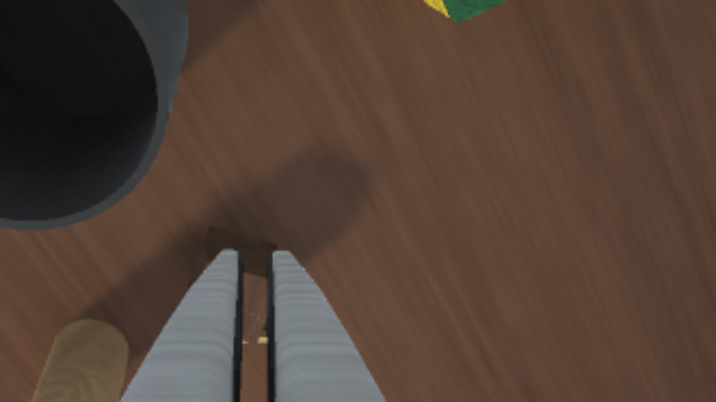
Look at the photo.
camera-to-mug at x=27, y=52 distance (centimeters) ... 26.2
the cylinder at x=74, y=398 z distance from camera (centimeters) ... 27.8
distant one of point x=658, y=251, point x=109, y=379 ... point x=658, y=251
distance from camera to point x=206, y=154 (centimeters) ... 29.9
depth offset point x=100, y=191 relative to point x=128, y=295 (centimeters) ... -11.9
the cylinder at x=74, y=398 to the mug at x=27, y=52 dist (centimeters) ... 14.3
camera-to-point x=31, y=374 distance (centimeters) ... 33.3
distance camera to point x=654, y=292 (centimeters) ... 37.2
